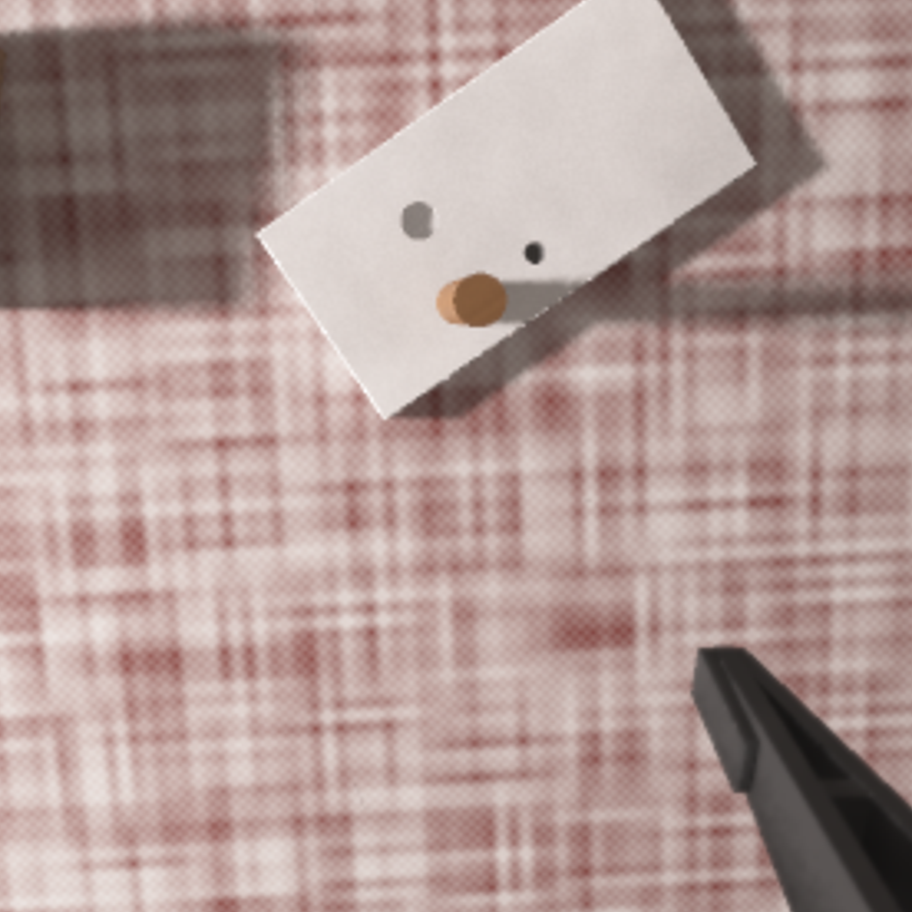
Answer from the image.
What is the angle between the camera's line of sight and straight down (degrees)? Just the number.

9

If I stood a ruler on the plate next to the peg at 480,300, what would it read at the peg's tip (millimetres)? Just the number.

50

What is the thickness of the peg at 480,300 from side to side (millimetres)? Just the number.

9

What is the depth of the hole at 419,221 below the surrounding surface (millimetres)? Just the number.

3

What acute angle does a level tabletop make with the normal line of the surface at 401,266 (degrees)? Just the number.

90

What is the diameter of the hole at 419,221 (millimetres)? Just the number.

8

